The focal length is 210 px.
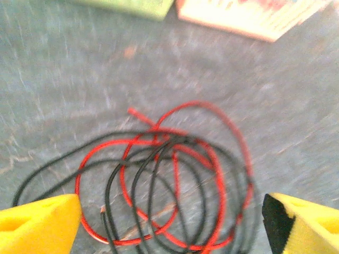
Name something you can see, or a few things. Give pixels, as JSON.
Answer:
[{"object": "cables", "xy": [159, 138]}]

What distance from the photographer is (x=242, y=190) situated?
22.3 cm

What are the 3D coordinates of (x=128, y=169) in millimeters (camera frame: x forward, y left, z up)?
(184, 34, -37)

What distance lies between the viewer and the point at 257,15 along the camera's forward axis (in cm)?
29.5

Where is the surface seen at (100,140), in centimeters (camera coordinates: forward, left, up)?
(18.4, 5.8, -1.1)

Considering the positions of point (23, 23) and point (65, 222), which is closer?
point (65, 222)

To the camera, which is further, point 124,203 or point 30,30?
point 30,30

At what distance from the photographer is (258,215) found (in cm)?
21.9

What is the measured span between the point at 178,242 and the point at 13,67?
0.201 m

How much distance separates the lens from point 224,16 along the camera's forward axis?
0.290 meters

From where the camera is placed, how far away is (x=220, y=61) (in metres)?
0.286

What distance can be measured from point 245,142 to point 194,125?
0.071m

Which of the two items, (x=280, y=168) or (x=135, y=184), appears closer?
(x=135, y=184)

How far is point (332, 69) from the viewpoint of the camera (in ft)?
1.360

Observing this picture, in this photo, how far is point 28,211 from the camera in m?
0.075

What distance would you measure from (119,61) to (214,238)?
0.195 m

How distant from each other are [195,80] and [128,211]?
166 mm

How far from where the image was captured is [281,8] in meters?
0.284
